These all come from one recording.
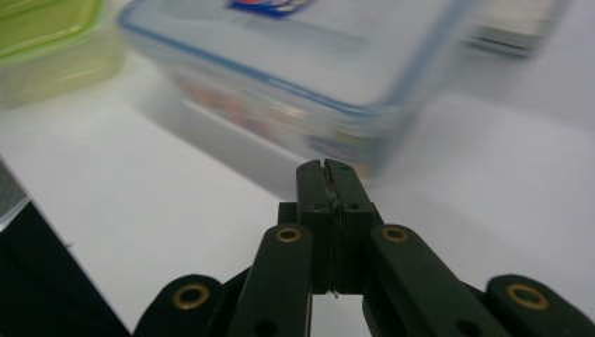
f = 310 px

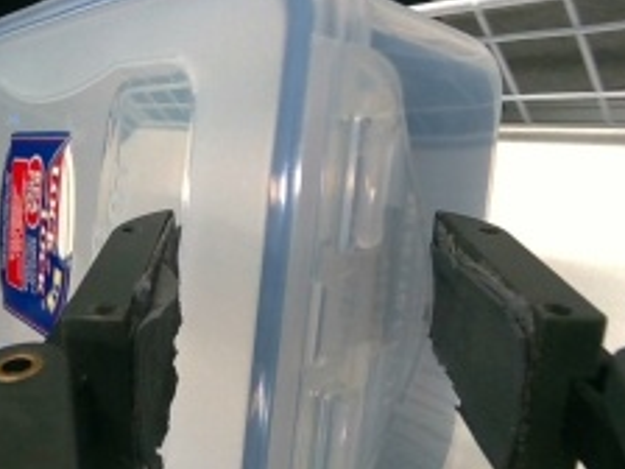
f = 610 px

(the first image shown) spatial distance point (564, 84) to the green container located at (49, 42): 36.7 centimetres.
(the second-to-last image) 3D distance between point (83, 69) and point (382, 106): 30.7 centimetres.
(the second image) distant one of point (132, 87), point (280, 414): Point (132, 87).
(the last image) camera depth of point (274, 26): 9.4 centimetres.
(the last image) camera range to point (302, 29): 8.9 centimetres.
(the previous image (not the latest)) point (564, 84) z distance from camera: 18.5 centimetres.
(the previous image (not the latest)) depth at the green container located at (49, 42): 24.0 centimetres.
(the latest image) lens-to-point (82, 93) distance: 17.9 centimetres.
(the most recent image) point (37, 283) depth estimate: 19.9 centimetres.
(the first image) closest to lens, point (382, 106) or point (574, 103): Point (382, 106).
